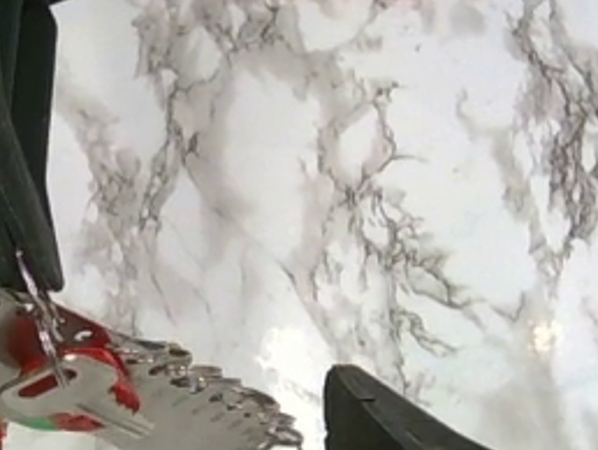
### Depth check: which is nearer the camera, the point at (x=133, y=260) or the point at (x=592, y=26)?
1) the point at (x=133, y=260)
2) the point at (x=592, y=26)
1

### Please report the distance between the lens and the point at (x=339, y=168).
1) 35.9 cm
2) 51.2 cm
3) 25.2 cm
2

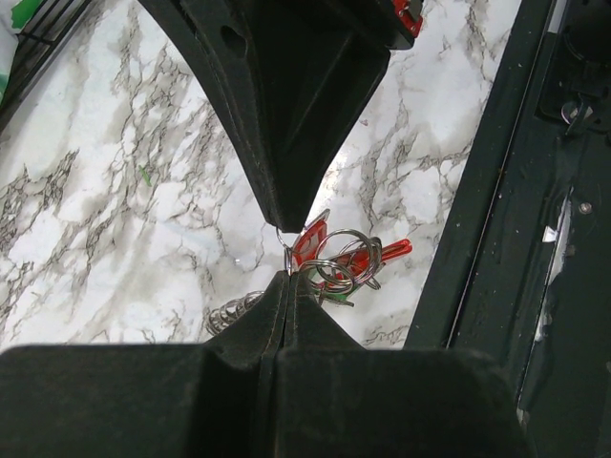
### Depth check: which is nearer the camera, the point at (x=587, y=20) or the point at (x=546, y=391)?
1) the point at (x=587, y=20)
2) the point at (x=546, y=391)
2

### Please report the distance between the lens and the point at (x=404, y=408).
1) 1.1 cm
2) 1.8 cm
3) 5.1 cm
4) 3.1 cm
4

